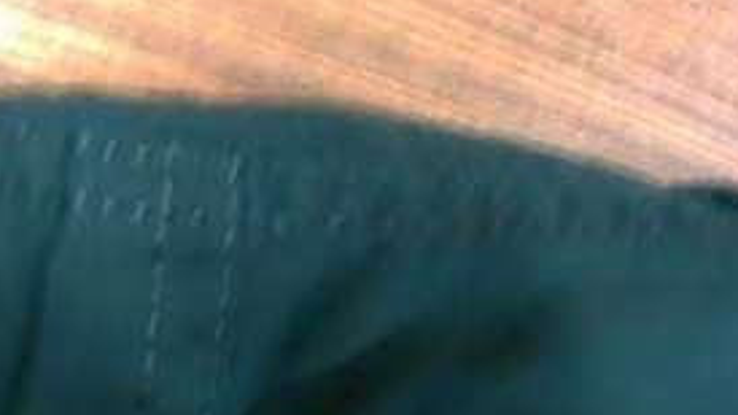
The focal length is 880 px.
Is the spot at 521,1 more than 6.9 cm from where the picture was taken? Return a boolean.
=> true
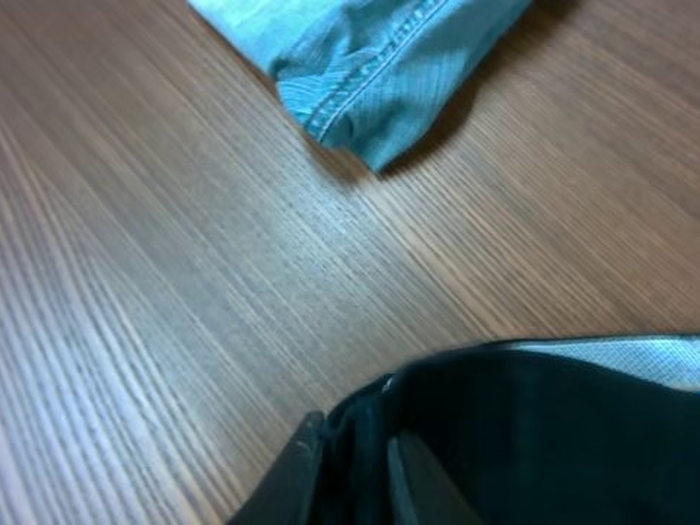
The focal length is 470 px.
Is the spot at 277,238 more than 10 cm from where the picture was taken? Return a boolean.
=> true
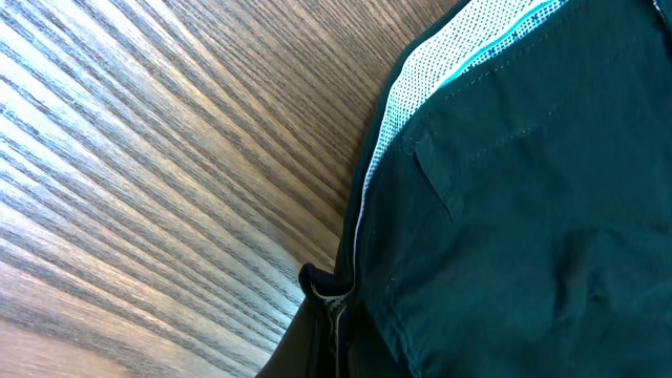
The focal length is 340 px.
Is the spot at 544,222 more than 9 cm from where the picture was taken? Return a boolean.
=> true
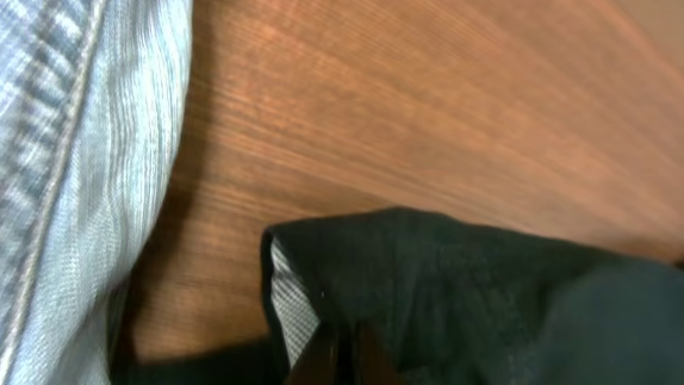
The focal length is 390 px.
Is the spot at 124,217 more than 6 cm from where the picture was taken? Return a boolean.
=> true
